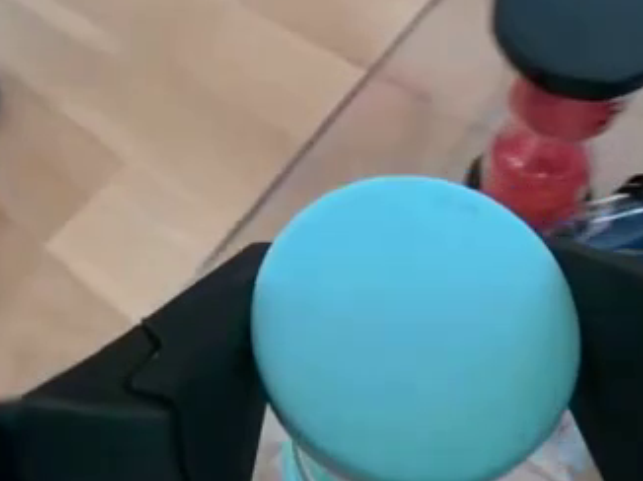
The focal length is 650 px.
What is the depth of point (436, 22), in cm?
29.7
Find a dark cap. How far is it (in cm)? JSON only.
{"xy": [586, 10], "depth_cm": 15.6}
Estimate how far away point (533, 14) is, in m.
0.16
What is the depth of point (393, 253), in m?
0.09
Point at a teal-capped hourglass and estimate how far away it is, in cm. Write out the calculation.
Position in the image: (417, 343)
Opposite edges: (256, 360), (576, 334)
Apparent span = sqrt((576 - 256)**2 + (360 - 334)**2) = 321 px
Real span ~ 4.3 cm
Distance = focal length * real span / apparent span = 650 * 4.3 / 321 = 8.7 cm
